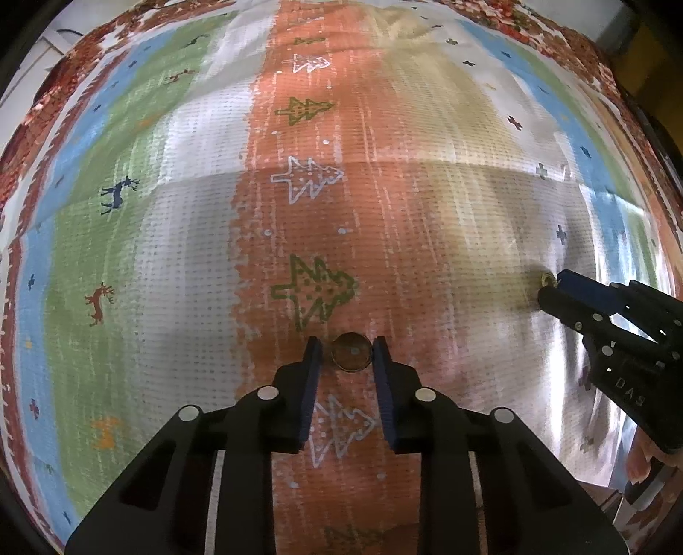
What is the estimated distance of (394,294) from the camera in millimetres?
132

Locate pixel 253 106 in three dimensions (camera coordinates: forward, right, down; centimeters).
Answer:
(15.7, -7.0, -13.2)

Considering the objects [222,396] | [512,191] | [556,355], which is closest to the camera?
[222,396]

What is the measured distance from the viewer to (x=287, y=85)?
0.166 metres

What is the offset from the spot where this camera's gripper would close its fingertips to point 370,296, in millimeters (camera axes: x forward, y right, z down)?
(1, 12, -28)

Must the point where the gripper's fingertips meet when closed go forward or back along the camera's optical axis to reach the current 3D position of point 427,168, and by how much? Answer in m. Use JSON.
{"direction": "forward", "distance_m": 0.023}

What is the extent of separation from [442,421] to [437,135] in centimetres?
17.9

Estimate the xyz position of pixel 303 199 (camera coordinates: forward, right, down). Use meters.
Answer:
(0.142, -0.024, -0.046)

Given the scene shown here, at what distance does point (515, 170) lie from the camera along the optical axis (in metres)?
0.161

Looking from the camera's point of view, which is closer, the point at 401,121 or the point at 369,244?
the point at 369,244

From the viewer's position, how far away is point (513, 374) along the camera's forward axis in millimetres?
125

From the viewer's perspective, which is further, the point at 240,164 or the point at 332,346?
the point at 240,164

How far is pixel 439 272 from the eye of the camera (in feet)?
0.451

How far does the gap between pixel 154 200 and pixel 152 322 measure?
0.080 m

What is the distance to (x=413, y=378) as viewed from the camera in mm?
88

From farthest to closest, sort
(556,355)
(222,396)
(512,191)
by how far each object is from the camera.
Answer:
(512,191) > (556,355) > (222,396)

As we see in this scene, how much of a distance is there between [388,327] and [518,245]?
106mm

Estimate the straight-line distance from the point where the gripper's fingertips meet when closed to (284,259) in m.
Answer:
0.056

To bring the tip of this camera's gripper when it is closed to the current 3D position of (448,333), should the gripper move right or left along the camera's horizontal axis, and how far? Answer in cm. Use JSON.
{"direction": "right", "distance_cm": 5.4}

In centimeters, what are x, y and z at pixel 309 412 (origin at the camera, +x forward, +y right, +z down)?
(7.9, -1.2, 4.3)

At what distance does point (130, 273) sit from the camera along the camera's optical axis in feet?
0.386

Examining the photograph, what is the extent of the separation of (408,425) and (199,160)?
0.186m

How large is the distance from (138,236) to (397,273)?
159mm

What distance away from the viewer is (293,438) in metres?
0.063

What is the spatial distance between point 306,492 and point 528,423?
137 millimetres

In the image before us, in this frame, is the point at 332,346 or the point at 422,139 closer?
the point at 332,346

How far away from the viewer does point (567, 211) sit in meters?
0.158
